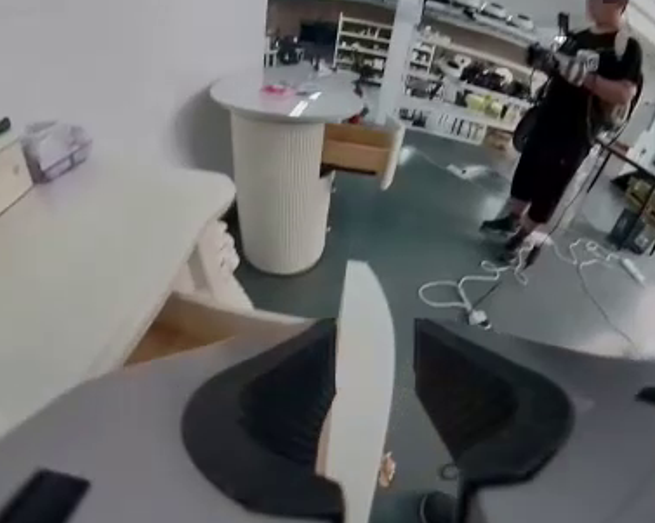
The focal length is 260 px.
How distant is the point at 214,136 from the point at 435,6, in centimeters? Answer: Straight line: 299.9 centimeters.
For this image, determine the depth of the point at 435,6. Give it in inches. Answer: Approximately 74.5 inches.
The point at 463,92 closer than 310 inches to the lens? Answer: Yes
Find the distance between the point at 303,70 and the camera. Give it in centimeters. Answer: Roughly 122.8 centimeters from the viewpoint.
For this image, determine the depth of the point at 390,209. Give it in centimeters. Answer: 173.0 centimeters.
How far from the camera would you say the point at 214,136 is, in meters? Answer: Somewhere near 1.026 meters.
